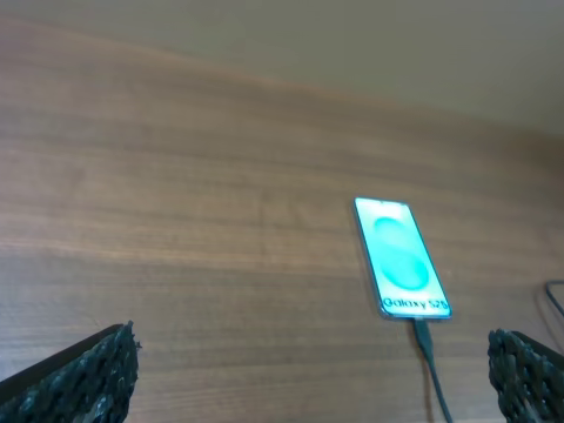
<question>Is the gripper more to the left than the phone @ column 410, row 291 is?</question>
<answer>Yep</answer>
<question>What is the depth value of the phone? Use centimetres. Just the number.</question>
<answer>35.1</answer>
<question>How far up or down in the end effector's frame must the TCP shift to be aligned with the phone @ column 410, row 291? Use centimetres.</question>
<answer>14.7 down</answer>
